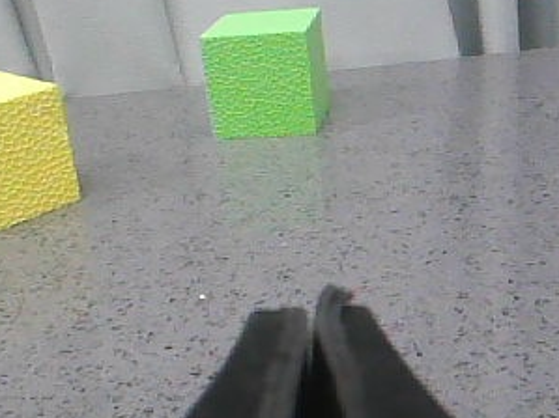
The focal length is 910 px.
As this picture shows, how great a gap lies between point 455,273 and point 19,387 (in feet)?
0.52

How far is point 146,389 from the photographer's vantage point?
29.8 centimetres

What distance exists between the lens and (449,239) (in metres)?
0.37

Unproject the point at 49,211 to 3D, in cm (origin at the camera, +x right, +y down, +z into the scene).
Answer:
(-11.1, 0.1, 44.9)

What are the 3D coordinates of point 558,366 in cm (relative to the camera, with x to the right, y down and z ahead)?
(8.5, 4.8, 28.2)

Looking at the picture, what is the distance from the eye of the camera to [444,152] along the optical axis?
46.6 centimetres

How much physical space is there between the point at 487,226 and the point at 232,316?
0.380 feet

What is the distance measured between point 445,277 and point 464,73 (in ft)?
0.94

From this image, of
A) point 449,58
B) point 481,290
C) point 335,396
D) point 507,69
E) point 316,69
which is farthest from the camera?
point 449,58

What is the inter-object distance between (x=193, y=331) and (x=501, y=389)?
110 millimetres

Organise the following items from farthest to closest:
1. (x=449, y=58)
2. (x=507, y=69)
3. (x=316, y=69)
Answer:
(x=449, y=58)
(x=507, y=69)
(x=316, y=69)

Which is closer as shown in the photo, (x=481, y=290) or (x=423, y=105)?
(x=481, y=290)

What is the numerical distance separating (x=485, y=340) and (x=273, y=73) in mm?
245

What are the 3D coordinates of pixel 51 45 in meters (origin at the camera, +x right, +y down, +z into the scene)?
(-0.157, -0.113, 0.634)

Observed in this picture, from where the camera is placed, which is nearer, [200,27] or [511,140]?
[511,140]

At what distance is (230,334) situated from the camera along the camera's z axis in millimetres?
321

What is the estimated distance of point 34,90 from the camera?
0.43 m

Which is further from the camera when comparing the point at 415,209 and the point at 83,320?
the point at 415,209

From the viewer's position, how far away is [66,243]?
411 mm

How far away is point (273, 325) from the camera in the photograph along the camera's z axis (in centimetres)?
11.4

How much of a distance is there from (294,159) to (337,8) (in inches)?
7.52

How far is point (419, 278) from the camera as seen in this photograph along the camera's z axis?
0.34 metres

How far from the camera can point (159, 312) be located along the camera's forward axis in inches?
13.51
